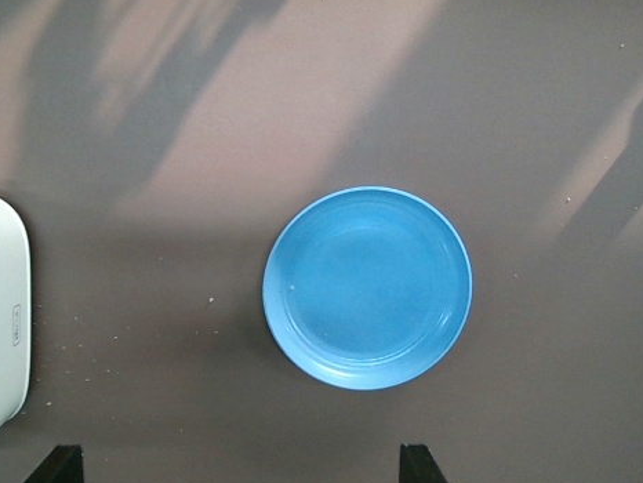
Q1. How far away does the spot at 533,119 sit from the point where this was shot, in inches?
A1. It's 20.8 inches away.

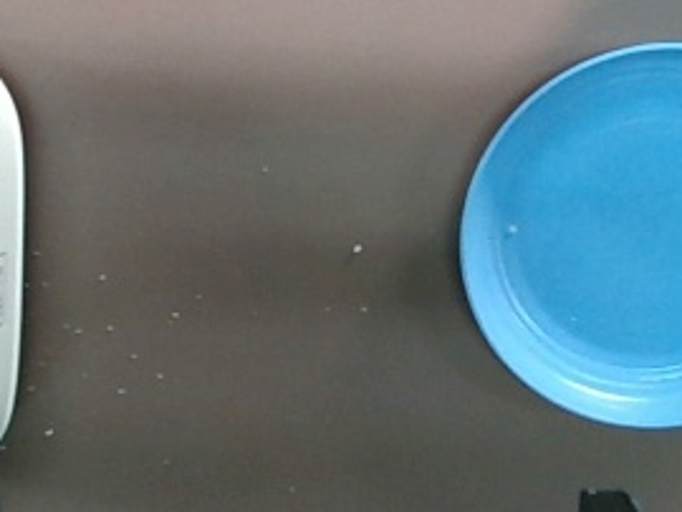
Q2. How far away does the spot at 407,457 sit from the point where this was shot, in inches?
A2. It's 21.7 inches away.

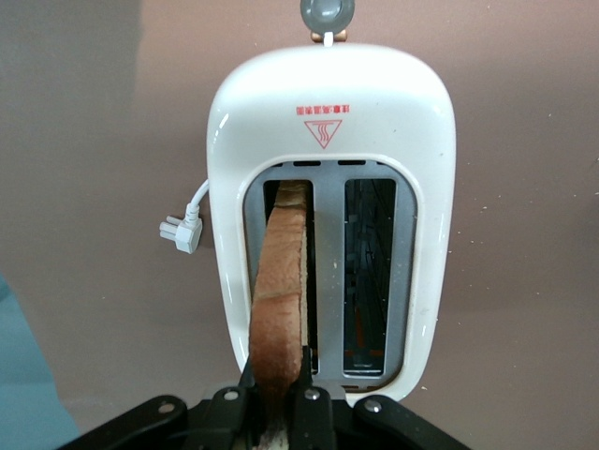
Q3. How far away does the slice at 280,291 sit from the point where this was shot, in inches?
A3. It's 5.6 inches away.

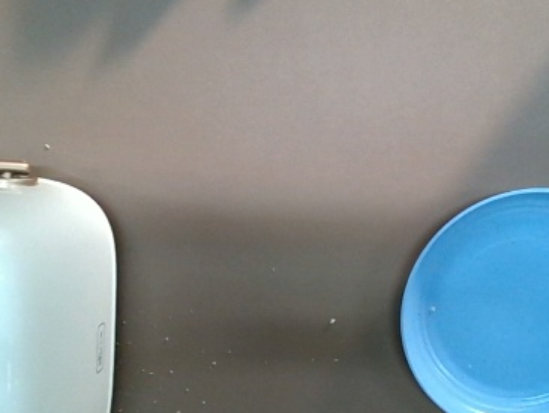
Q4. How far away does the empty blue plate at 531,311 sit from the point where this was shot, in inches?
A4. It's 17.5 inches away.

